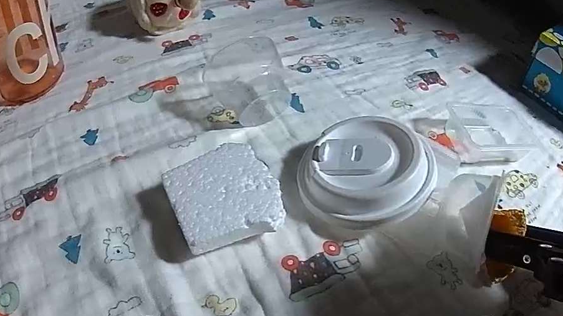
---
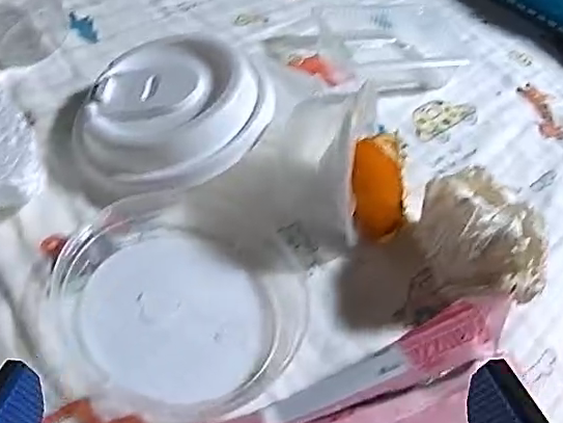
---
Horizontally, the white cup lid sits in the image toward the left.
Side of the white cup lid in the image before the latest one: right.
